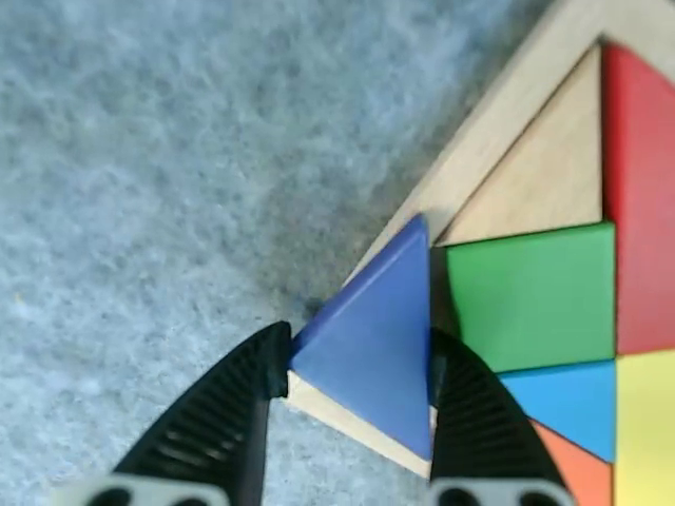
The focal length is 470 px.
Tell me the distance from the camera to the tray at column 497, row 117. Report lengths in centimetres.
9.4 cm.

how far away is pixel column 497, row 242 from the camera in this shot
Report lengths in centimetres.
10.4 cm.

At what distance from the camera does the tan triangle at column 539, row 179 appear? Report lengths in centimetres.
9.9 cm.

What's the range from the camera to the blue triangle at column 370, row 337? Report lengths in centimetres.
10.9 cm.

nearer the camera? the green square at column 527, row 295 or pixel column 548, row 465
Pixel column 548, row 465.

